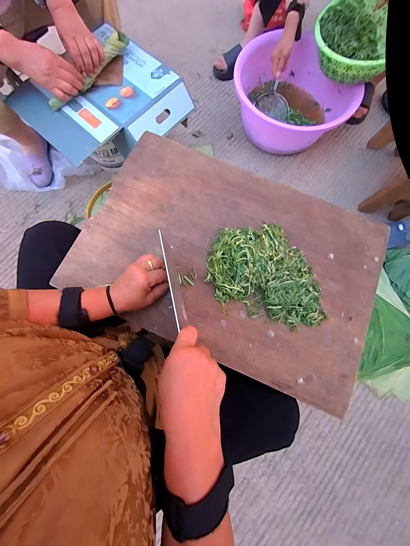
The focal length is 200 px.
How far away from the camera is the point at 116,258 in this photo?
0.40 m

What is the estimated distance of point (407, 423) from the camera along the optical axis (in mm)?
683

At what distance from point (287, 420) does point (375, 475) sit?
25.47 inches

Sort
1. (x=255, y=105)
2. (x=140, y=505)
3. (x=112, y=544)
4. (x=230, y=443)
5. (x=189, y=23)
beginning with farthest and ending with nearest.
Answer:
(x=189, y=23), (x=255, y=105), (x=230, y=443), (x=140, y=505), (x=112, y=544)

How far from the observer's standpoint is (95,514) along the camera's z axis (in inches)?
5.21

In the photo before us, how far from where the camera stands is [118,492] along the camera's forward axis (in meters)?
0.15

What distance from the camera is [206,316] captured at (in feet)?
1.21

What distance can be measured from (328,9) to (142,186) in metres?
0.89

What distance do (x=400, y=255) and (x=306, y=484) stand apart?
897 millimetres

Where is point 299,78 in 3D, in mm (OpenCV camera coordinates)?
(420, -863, 865)

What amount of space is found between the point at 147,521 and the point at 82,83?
0.92 m

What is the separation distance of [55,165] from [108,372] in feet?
2.91

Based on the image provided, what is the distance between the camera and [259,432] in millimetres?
365

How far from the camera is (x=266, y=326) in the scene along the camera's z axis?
368 millimetres

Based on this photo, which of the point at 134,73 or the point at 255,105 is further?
the point at 255,105

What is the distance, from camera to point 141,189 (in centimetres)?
42.5

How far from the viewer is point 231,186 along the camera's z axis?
1.414 feet

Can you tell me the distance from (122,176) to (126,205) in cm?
7.3

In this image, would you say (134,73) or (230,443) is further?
(134,73)

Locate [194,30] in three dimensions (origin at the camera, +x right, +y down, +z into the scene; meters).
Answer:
(-0.059, -1.420, 1.143)

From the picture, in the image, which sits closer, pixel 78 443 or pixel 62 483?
pixel 62 483

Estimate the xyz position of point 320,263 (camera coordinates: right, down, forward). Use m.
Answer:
(0.235, -0.020, 0.400)

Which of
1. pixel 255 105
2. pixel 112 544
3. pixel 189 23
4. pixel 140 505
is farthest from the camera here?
pixel 189 23
